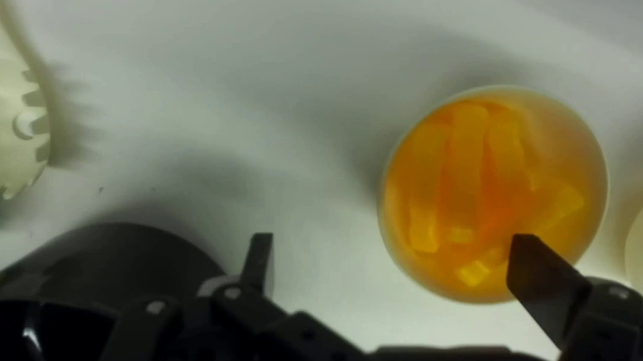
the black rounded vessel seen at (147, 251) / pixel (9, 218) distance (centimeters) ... 7.7
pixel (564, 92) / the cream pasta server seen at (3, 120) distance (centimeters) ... 22.9
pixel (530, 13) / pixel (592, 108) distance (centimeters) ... 4.8
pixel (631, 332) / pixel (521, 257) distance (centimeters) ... 6.0
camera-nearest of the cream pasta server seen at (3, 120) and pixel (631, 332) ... pixel (631, 332)
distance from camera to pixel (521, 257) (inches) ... 6.0
